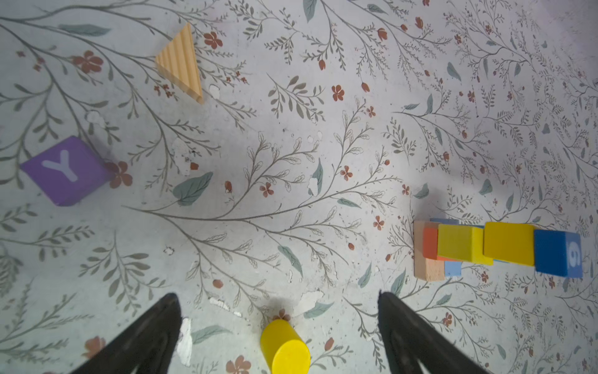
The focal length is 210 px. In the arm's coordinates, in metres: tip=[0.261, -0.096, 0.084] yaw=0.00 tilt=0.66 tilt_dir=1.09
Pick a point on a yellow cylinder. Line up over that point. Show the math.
Yellow cylinder: at (284, 346)
Going straight down, the gripper lands at: (244, 262)
Gap right in the picture ≈ 0.023 m
Gap up in the picture ≈ -0.049 m
Picture right, in the arm's axes = (cos(yaw), sin(yaw)) = (cos(0.00), sin(0.00)) = (1.000, 0.000)
Picture up, in the arm's axes = (-sin(yaw), cos(yaw)) = (0.000, 1.000)
Move = gap right · picture right + gap up · picture up = 0.023 · (1.000, 0.000) + (-0.049) · (0.000, 1.000) = (0.023, -0.049) m
Goal = tip + move = (0.261, -0.096) + (0.023, -0.049) = (0.284, -0.145) m
Length of the move = √(0.023² + (-0.049)²) = 0.054 m
Lined up already (within 0.02 m)? 0.054 ≥ 0.02, so no
